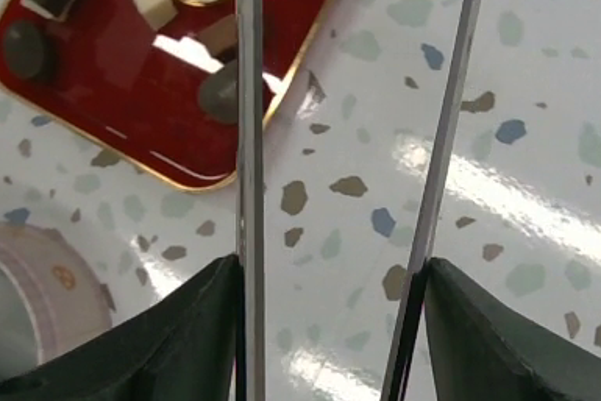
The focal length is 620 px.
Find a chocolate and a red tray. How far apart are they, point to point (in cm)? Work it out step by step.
Chocolate: pixel (32, 56), depth ≈ 33.5 cm
Red tray: pixel (122, 91), depth ≈ 34.7 cm
Difference in the image plane ≈ 4.9 cm
Depth difference = 34.7 − 33.5 = 1.2 cm
Distance = √(difference in the image plane² + depth difference²) = √(4.9² + 1.2²) = 5.0 cm
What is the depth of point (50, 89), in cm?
35.1
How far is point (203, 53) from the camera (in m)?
0.34
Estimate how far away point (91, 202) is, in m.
0.35
